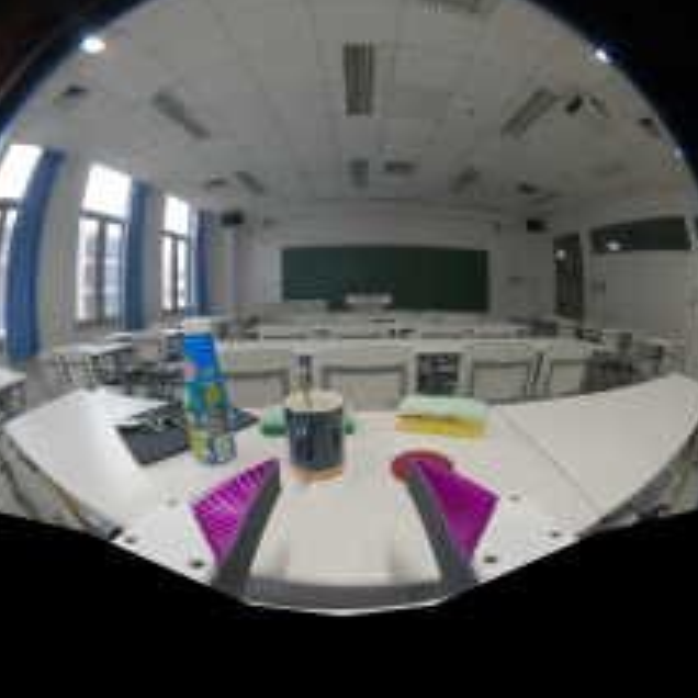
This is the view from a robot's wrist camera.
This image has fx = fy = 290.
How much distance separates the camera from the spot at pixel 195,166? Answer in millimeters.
Around 3220 millimeters

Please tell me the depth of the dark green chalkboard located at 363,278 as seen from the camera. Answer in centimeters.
Around 644.1 centimeters

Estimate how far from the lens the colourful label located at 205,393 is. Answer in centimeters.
Around 35.0 centimeters

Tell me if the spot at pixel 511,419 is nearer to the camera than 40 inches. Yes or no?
Yes

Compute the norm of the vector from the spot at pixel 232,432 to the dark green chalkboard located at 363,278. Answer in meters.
Around 6.316 meters

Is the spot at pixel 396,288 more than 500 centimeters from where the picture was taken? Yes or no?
Yes

